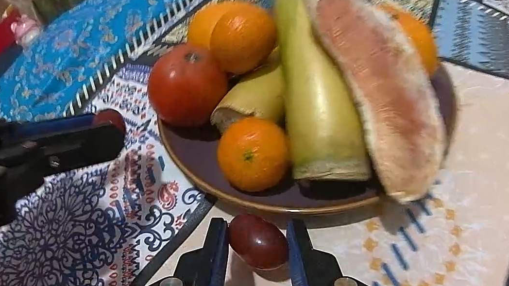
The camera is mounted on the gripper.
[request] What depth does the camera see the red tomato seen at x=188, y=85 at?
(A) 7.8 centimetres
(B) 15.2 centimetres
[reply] B
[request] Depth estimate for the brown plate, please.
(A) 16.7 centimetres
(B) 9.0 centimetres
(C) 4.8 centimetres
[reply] A
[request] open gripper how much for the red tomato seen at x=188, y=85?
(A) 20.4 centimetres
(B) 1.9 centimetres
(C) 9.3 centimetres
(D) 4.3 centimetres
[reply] D
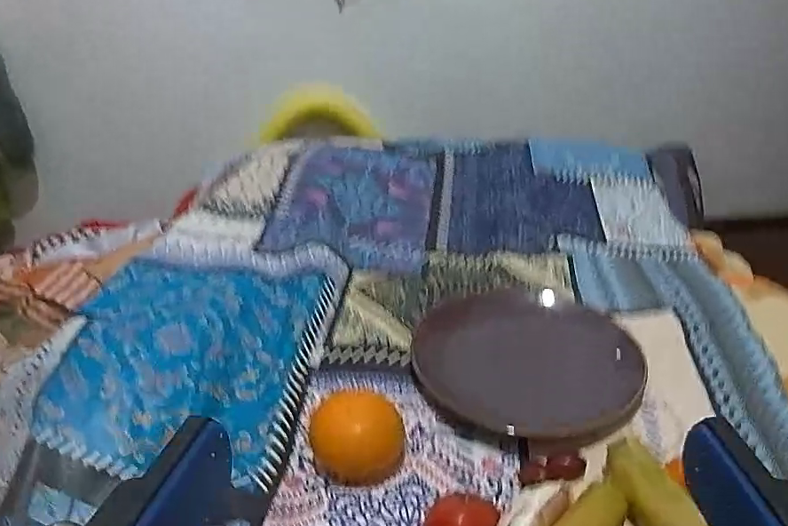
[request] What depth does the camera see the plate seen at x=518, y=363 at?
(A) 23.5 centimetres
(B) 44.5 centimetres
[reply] B
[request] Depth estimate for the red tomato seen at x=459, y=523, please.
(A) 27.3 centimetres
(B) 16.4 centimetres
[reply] A
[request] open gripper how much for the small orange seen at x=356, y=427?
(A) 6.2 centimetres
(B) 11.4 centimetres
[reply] A
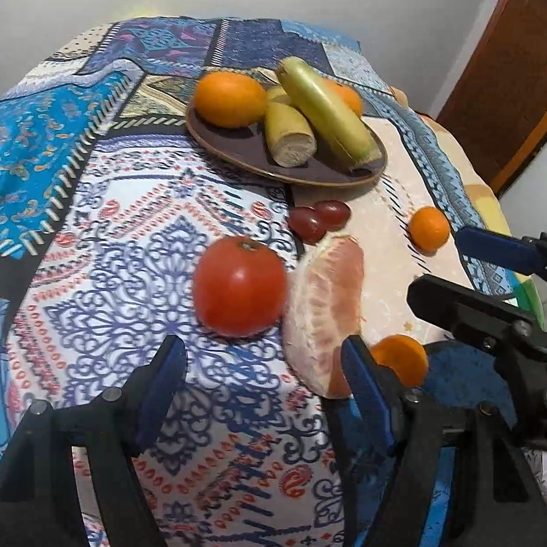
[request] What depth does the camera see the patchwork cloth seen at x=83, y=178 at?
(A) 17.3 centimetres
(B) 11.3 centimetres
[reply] A
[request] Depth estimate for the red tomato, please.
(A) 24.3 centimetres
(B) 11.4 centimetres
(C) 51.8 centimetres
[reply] B
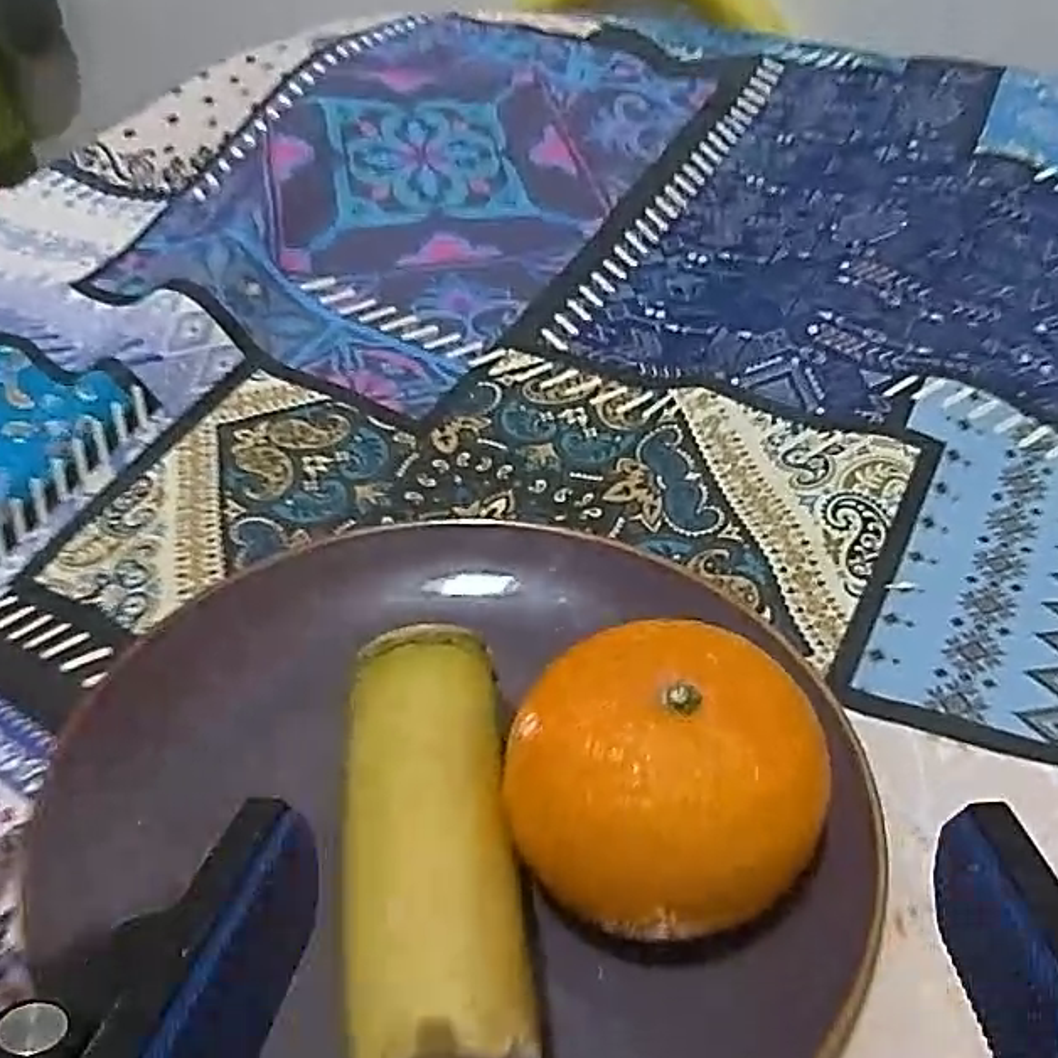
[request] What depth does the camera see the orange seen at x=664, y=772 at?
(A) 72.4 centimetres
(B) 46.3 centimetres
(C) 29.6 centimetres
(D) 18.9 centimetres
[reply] D
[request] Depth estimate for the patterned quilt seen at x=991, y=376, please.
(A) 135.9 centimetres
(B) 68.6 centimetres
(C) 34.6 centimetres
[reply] C
